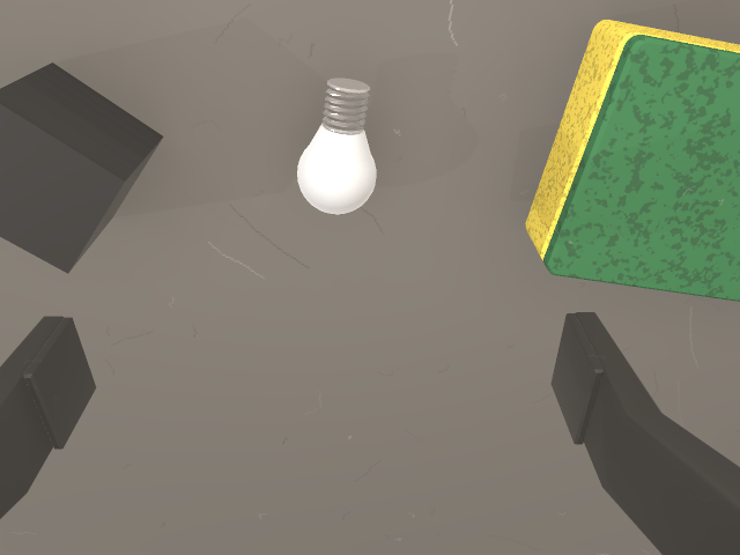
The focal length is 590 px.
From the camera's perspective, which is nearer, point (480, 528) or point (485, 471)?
point (485, 471)

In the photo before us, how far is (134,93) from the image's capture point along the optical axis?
0.168 m

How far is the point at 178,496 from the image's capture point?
0.262 meters

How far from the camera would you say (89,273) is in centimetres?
20.0

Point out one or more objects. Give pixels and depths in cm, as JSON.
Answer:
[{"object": "sponge", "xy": [646, 165], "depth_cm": 15.1}, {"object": "block", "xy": [65, 163], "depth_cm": 14.3}, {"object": "bulb", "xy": [339, 152], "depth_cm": 15.8}]

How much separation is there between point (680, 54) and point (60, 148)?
14.8 centimetres

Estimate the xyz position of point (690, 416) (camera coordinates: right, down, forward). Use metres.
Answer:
(0.132, 0.057, 0.241)

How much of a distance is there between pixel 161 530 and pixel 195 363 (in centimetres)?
10.6

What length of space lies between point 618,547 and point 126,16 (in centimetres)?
30.5

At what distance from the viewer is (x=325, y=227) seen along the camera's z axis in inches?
7.55

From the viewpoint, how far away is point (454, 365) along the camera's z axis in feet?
0.736

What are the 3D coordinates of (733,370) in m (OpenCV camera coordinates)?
(0.141, 0.036, 0.228)

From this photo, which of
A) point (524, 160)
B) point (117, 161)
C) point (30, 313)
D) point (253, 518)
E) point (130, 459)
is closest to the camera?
point (117, 161)

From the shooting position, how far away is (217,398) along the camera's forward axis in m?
0.231

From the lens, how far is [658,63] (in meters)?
0.138

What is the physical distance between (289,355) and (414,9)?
126 mm

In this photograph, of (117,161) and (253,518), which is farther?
(253,518)

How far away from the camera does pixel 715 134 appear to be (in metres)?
0.147
